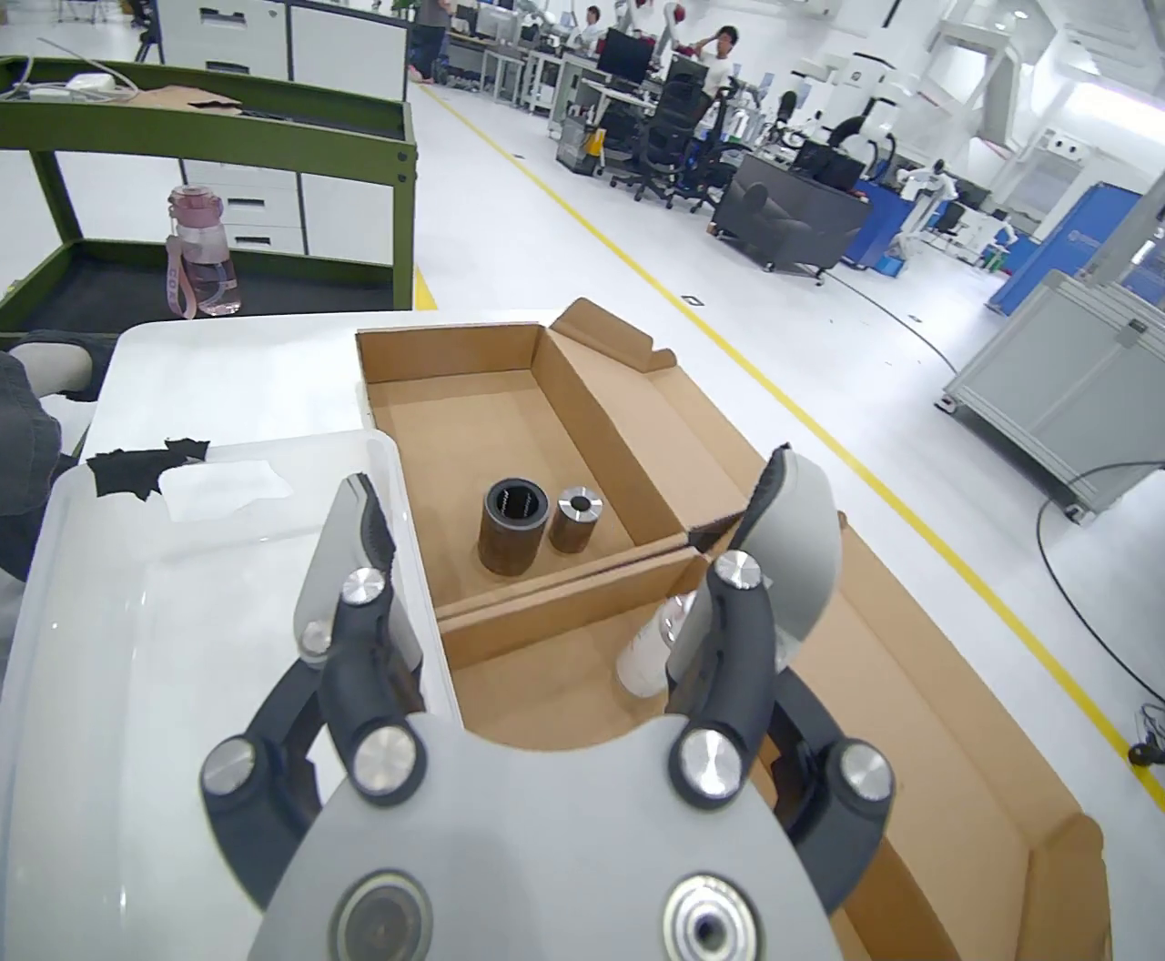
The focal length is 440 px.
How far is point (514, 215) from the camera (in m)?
2.788
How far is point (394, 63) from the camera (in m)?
1.381
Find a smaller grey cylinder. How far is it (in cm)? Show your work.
Position in the image: (580, 519)
Opposite edges: (559, 551), (587, 489)
Size in pixels = √((587 − 559)² + (551 − 489)²) = 68 px
Physical size ≈ 6.2 cm
Distance from the camera = focal length × physical size ÷ size in pixels = 440 × 6.2 ÷ 68 = 40.1 cm
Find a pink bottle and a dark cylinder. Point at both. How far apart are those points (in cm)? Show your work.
Pink bottle: pixel (202, 253), depth ≈ 72.8 cm
Dark cylinder: pixel (514, 526), depth ≈ 32.3 cm
Difference across the image ≈ 72.9 cm
Depth difference = 72.8 − 32.3 = 40.5 cm
Straight-line distance = √(difference across the image² + depth difference²) = √(72.9² + 40.5²) = 83.4 cm
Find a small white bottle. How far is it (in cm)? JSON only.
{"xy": [642, 661], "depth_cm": 29.4}
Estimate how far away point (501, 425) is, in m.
0.490
